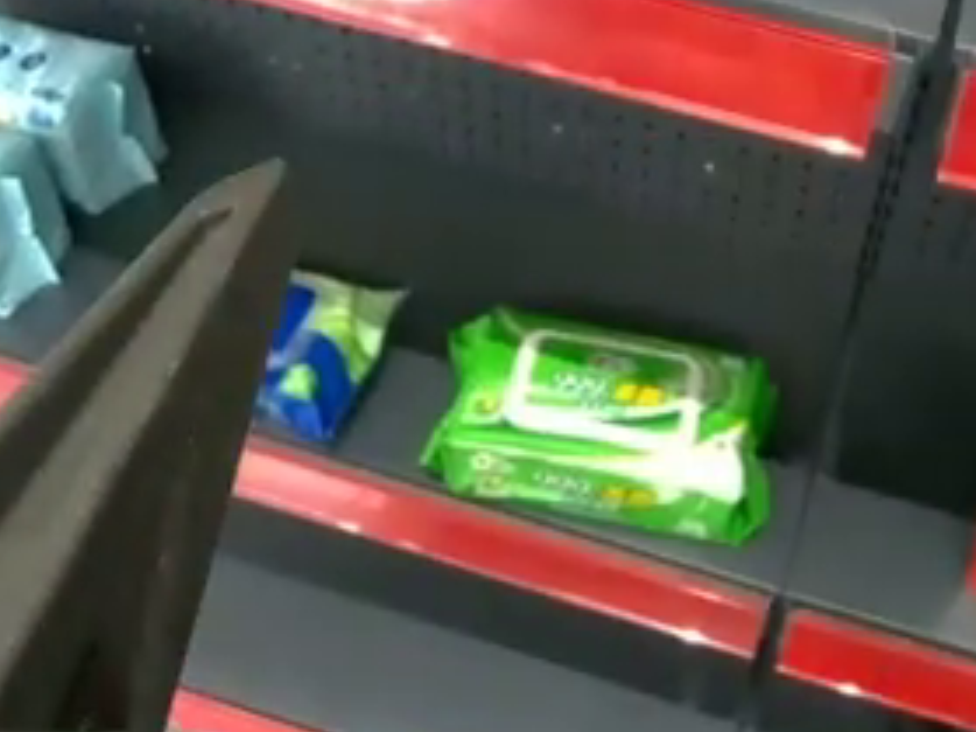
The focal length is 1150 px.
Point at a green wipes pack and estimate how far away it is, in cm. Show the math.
Position in the image: (606, 422)
Endpoints: (456, 396), (752, 451)
Apparent size = sqrt((752 - 456)^2 + (451 - 396)^2) = 301 px
Actual size: about 17.2 cm
Depth = focal length * actual size / apparent size = 1150 * 17.2 / 301 = 65.7 cm
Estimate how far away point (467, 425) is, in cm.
65.0
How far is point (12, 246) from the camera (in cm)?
71.4
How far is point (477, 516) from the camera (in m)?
0.662
